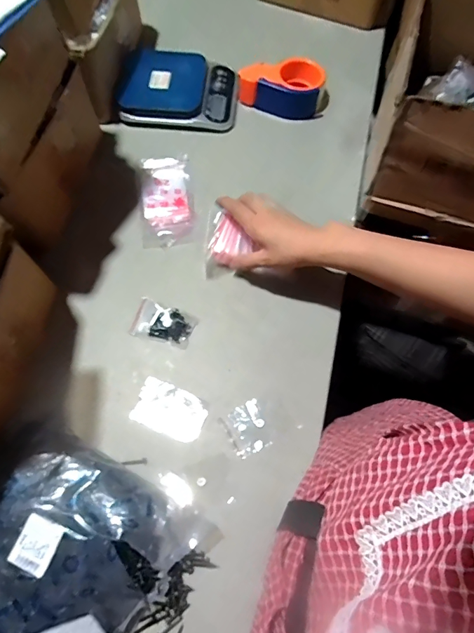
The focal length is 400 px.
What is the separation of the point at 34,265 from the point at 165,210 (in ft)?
0.681

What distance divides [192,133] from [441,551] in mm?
666

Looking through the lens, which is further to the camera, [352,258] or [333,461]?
[352,258]

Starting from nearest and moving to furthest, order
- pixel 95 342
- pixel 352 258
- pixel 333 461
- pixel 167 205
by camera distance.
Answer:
pixel 333 461 < pixel 352 258 < pixel 95 342 < pixel 167 205

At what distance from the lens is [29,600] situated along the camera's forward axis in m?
0.382

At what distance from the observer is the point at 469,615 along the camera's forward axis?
0.634 ft

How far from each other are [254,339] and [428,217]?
0.296 m

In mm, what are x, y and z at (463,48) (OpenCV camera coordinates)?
(409, -482, 751)

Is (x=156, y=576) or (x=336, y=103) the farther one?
(x=336, y=103)

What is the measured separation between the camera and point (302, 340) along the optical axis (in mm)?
538

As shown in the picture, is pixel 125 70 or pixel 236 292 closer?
pixel 236 292

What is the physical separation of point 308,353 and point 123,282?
283mm

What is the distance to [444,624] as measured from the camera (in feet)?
0.650

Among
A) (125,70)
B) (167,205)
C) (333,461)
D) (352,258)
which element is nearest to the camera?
(333,461)

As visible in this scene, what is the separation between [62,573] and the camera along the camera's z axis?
14.88 inches

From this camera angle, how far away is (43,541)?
15.24 inches

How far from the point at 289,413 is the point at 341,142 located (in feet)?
1.629

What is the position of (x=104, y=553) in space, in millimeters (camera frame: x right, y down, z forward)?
(-137, 245, 392)

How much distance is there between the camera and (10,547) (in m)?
0.391

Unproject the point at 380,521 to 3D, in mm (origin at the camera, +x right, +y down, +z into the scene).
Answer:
(95, 136, 258)

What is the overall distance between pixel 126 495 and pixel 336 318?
13.75 inches

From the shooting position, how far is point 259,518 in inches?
18.00

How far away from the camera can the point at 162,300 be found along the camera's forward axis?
1.862ft
